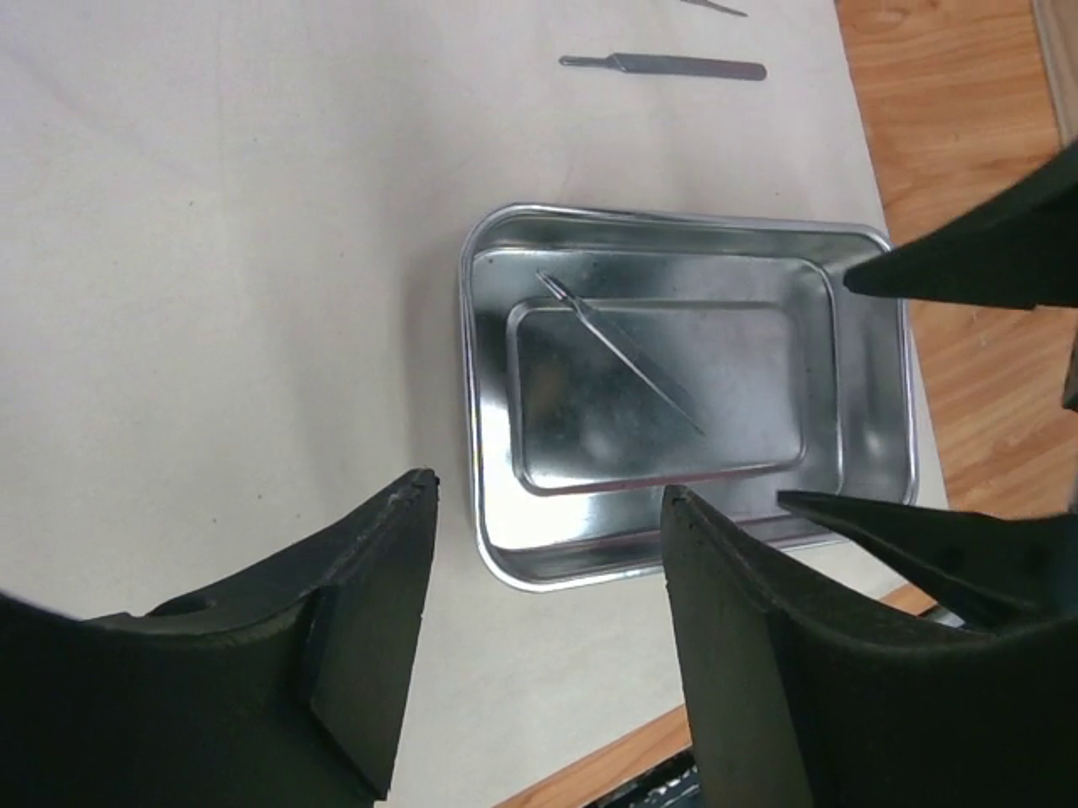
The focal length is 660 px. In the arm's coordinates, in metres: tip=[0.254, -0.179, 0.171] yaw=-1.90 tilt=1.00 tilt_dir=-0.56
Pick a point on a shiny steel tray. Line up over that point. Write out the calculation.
Shiny steel tray: at (792, 366)
Where the gripper would land: (428, 477)
Error right in the picture ≈ 0.200 m
Error up in the picture ≈ 0.066 m
Picture right, in the arm's axes = (cos(yaw), sin(yaw)) = (cos(-1.90), sin(-1.90)) = (-0.323, -0.946)
Picture up, in the arm's axes = (-sin(yaw), cos(yaw)) = (0.946, -0.323)
Move = error right × picture right + error up × picture up = 0.200 × (-0.323, -0.946) + 0.066 × (0.946, -0.323) = (-0.002, -0.211) m
New position = tip + move = (0.254, -0.179) + (-0.002, -0.211) = (0.252, -0.390) m
Length of the move = √((-0.002)² + (-0.211)²) = 0.211 m
Lined up before the move (within 0.02 m)? 0.211 ≥ 0.02, so no
